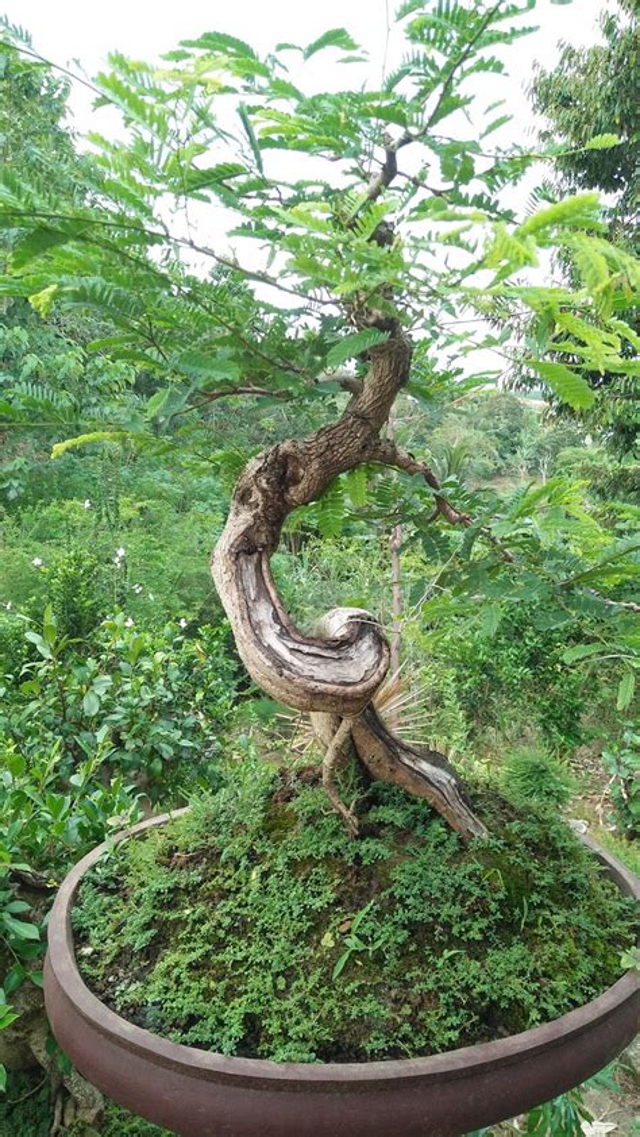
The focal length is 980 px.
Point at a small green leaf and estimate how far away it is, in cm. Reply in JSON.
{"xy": [87, 440], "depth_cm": 68.8}
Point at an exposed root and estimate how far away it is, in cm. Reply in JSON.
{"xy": [331, 774], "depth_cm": 79.6}
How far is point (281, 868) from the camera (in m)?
0.758
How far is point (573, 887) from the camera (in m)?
0.764
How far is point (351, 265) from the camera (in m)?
0.539
